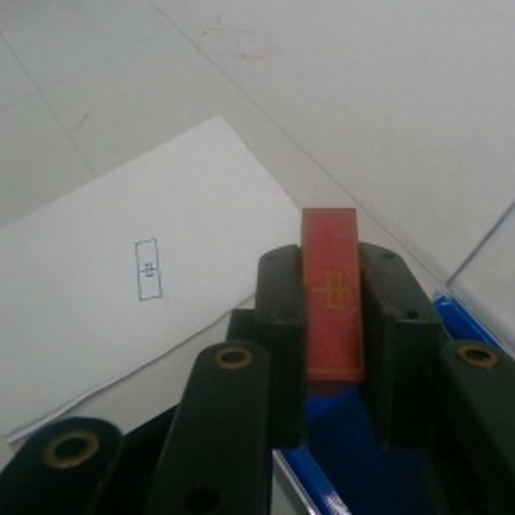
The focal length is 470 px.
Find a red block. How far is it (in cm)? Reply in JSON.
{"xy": [327, 224], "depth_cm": 9.9}
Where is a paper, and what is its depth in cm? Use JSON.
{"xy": [110, 275], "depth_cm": 20.5}
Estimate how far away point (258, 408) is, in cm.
6.0
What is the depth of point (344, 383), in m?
0.086
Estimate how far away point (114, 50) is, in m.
0.284
